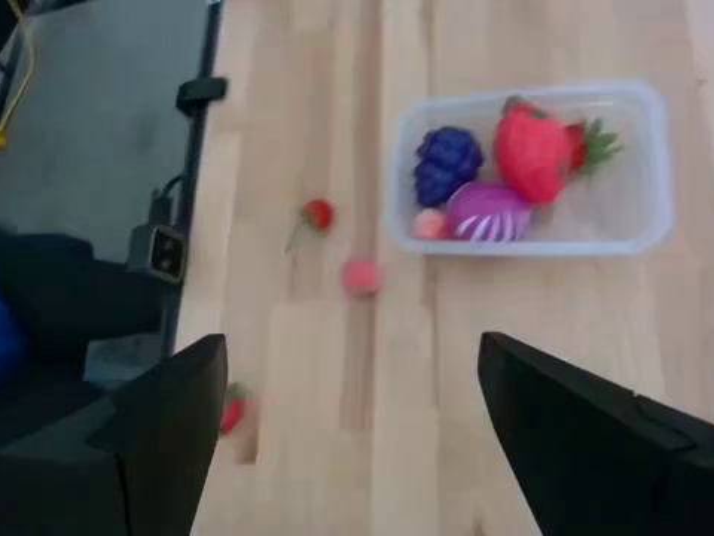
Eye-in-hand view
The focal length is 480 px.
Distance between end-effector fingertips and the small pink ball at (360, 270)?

The small pink ball at (360, 270) is 26.8 cm away.

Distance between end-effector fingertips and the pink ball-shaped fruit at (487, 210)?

The pink ball-shaped fruit at (487, 210) is 25.1 cm away.

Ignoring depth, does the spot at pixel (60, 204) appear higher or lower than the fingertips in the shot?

In the shot, the spot at pixel (60, 204) appears higher than the fingertips.

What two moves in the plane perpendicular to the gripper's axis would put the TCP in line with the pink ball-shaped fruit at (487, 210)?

The sideways and vertical offset from the gripper's axis to the pink ball-shaped fruit at (487, 210) is 11.3 cm to the right and 2.1 cm down.

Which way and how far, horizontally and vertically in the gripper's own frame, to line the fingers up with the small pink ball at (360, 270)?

In the gripper's frame, pointing the fingers straight at the small pink ball at (360, 270) calls for a shift of 3.2 cm to the right and 7.6 cm down.

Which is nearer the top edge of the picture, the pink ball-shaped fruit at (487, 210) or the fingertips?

The pink ball-shaped fruit at (487, 210) is nearer the top of the picture than the fingertips.

